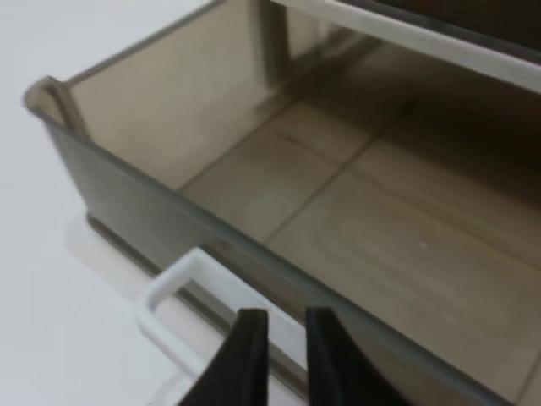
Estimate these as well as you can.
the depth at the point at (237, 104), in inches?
The depth is 12.8 inches.
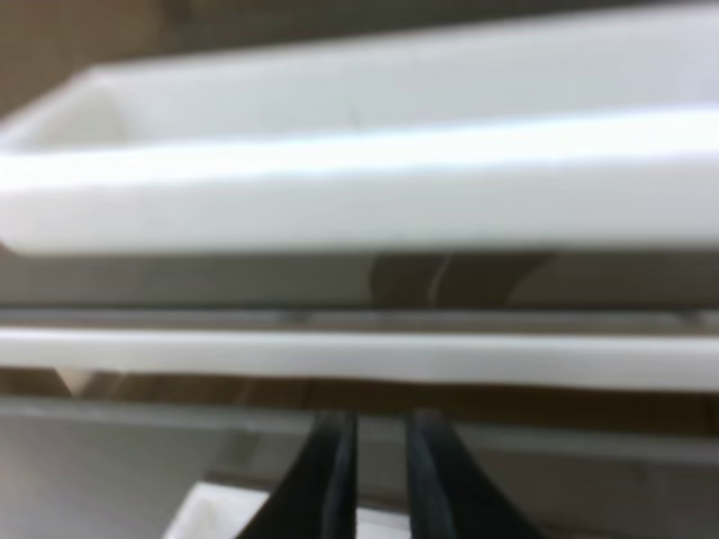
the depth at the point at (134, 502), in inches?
The depth is 8.9 inches.
